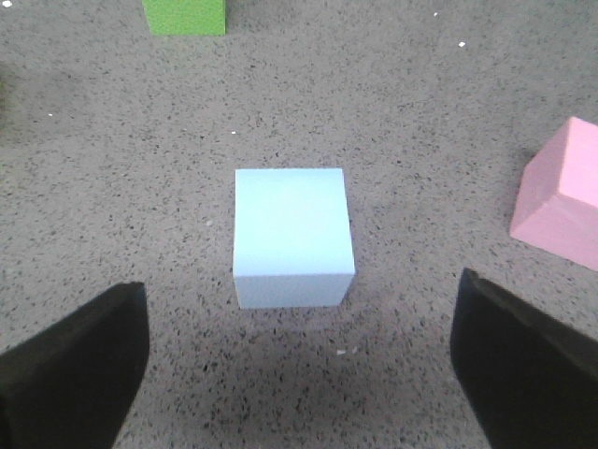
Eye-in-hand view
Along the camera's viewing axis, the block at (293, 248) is 9.1 in out.
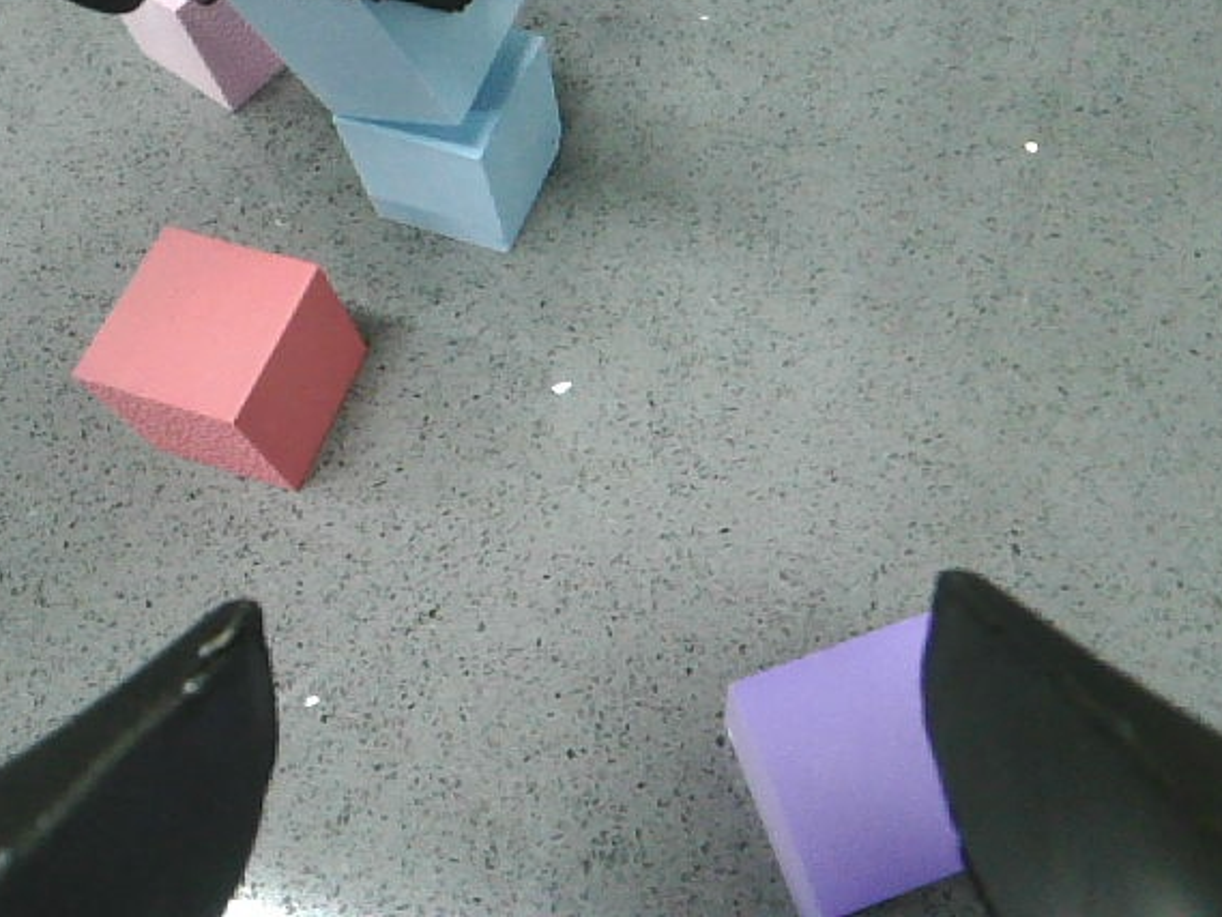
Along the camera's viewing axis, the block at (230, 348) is 13.5 in out.
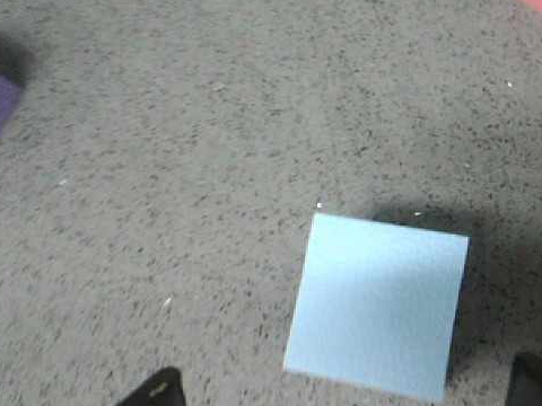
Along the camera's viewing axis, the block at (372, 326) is 8.1 in out.
